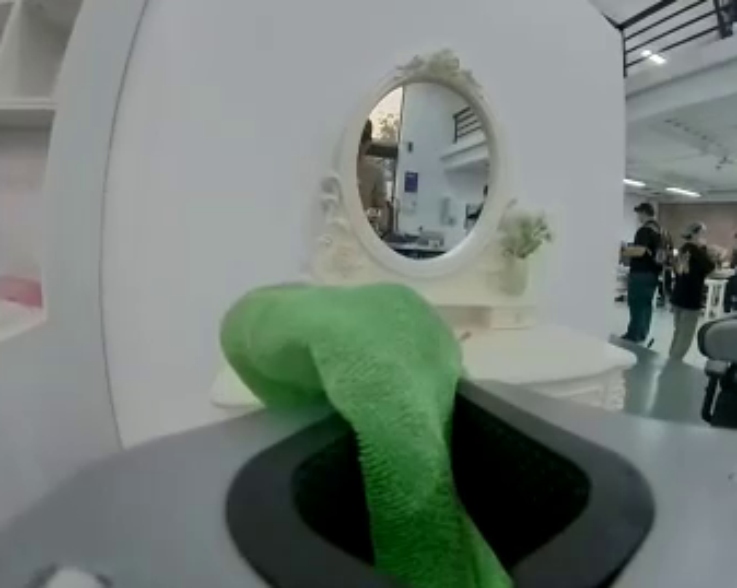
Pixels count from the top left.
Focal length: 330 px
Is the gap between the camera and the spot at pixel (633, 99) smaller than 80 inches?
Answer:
no
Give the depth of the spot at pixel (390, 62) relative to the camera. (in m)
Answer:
About 0.906 metres from the camera.
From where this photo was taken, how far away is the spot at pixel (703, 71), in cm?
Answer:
Around 166.7 centimetres.
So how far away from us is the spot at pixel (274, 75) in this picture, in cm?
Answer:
Close to 88.5 centimetres.
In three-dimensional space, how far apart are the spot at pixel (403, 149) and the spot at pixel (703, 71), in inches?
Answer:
approx 137.7 inches
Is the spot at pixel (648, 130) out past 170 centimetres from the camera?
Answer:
yes
